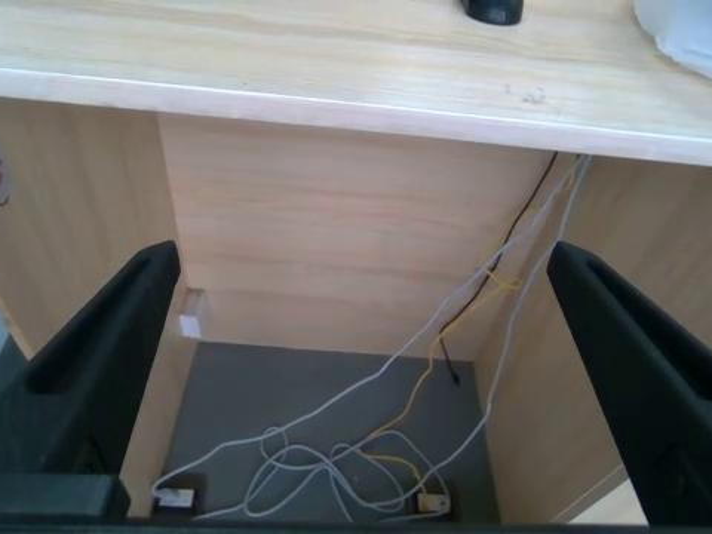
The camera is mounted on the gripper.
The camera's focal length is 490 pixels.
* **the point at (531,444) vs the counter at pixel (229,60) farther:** point at (531,444)
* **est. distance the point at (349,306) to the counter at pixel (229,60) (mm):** 911
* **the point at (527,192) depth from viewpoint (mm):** 960
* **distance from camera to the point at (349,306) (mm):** 1199
